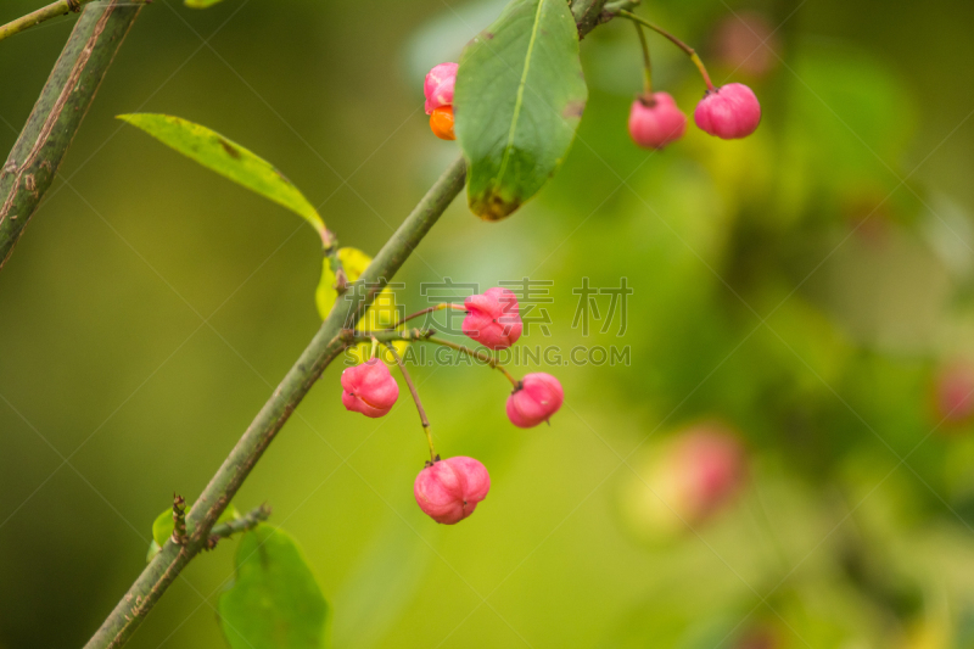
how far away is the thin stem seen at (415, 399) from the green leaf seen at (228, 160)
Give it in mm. 54mm
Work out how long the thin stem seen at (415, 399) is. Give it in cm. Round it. 2cm
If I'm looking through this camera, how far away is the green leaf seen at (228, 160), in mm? 166mm
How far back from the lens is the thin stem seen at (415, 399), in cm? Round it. 16cm
